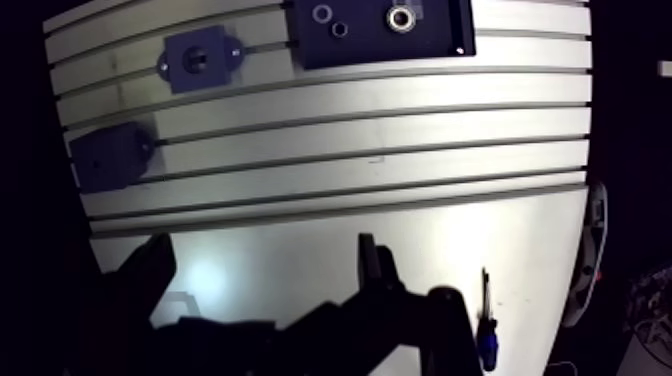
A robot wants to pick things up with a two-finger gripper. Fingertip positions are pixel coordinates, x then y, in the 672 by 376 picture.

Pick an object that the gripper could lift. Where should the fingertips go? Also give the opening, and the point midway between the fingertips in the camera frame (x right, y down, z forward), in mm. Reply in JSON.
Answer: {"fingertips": [[107, 125], [136, 184]], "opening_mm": 89, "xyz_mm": [-276, -57, 447]}

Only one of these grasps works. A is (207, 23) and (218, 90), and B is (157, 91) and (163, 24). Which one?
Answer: A

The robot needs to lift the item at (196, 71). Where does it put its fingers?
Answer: [[203, 23], [213, 91]]

